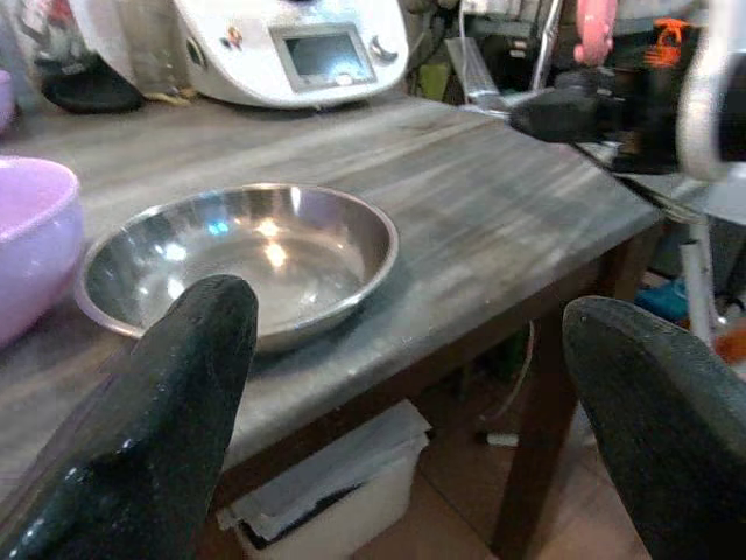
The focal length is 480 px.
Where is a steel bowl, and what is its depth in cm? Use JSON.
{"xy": [315, 250], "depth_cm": 28.7}
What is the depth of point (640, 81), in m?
0.215
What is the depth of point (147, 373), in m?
0.064
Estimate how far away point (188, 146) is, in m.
0.483
